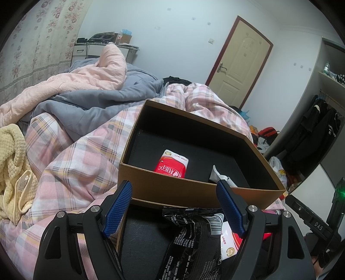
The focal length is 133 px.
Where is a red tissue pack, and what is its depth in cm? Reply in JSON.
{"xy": [172, 167], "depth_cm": 22.3}
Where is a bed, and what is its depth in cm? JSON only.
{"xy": [71, 163], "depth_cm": 19.1}
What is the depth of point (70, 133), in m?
0.238
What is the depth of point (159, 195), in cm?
14.8
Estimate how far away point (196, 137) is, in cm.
35.8
